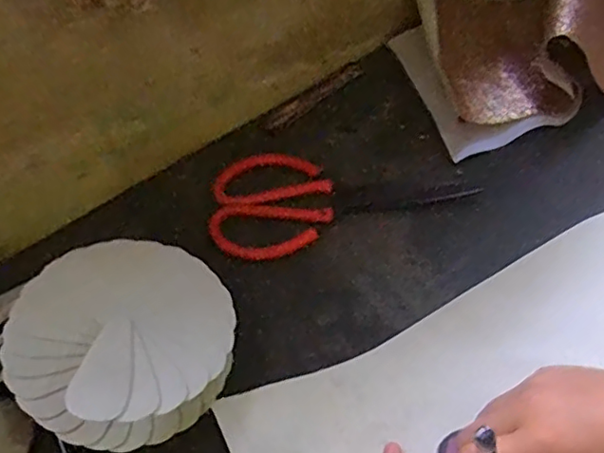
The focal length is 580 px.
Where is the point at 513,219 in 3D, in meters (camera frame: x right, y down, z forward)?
(0.165, -0.005, 0.437)

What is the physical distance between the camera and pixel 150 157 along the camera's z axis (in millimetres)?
506

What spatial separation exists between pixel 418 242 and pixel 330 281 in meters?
0.07

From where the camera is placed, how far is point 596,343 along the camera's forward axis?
35.5 centimetres

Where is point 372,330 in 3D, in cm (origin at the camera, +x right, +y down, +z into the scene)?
(5.0, 7.2, 39.4)

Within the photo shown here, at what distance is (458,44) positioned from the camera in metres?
0.52

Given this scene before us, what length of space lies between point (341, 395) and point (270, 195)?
181 mm

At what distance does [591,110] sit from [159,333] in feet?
1.25

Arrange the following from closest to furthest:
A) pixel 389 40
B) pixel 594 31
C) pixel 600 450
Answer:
pixel 600 450 → pixel 594 31 → pixel 389 40

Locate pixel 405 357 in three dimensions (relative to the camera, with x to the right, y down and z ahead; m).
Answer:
(0.069, 0.087, 0.372)

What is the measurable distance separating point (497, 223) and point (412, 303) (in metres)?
0.10

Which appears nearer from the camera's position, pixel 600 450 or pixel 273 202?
pixel 600 450

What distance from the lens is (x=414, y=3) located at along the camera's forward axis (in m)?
0.53

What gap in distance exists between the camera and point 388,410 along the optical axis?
0.36 meters

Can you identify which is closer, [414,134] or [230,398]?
[230,398]

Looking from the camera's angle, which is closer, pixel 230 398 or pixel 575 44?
pixel 230 398

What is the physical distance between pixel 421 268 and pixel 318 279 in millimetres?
77

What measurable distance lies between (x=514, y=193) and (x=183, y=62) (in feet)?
0.90

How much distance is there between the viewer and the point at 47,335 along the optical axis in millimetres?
379

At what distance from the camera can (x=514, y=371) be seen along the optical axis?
0.35 m

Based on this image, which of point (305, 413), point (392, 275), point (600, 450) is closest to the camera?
point (600, 450)

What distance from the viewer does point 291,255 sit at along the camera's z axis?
448 millimetres

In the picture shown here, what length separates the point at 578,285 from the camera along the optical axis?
375mm
